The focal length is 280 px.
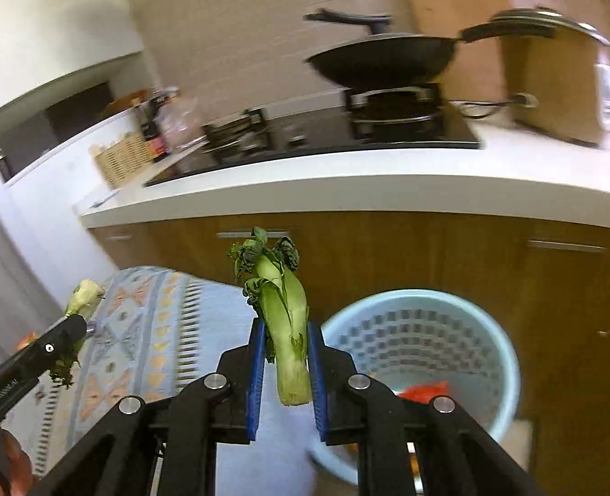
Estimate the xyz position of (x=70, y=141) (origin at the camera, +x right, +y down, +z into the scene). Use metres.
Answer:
(-0.769, -0.371, 0.634)

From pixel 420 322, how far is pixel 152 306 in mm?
416

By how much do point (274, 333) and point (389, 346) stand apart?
368 mm

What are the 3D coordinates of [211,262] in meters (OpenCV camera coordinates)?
(-0.201, 0.029, 0.578)

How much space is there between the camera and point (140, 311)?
0.384 metres

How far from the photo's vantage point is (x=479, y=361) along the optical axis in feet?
1.007

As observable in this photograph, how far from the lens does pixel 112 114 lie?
827mm

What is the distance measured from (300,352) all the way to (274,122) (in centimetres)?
73.1

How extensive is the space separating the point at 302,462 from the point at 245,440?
198mm

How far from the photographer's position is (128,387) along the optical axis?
274mm

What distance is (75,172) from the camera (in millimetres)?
671

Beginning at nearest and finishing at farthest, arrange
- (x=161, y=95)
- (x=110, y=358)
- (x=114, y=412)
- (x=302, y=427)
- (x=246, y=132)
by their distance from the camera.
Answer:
(x=114, y=412), (x=302, y=427), (x=110, y=358), (x=246, y=132), (x=161, y=95)

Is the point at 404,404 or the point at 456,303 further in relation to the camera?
the point at 456,303

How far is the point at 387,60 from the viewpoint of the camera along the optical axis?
0.365 m

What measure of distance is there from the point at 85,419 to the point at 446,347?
542 millimetres

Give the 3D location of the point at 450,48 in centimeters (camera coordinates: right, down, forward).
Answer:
(24.6, -33.1, 32.8)

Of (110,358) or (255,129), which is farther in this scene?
(255,129)

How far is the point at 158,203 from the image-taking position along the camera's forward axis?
1.632ft

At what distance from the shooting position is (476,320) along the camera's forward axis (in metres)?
0.308

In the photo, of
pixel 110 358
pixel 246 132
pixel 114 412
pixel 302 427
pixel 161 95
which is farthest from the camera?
pixel 161 95

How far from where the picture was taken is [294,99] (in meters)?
0.840

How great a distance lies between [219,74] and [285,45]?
282mm

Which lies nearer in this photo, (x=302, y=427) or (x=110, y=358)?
(x=302, y=427)
